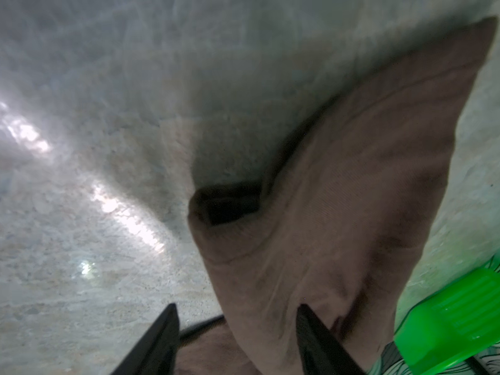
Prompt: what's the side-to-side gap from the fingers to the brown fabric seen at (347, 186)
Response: Right by 59 mm

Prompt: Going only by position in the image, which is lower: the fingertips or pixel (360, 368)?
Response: Pixel (360, 368)

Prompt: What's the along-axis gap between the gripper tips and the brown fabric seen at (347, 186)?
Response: ~39 mm

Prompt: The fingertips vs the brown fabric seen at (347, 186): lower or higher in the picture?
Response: Lower

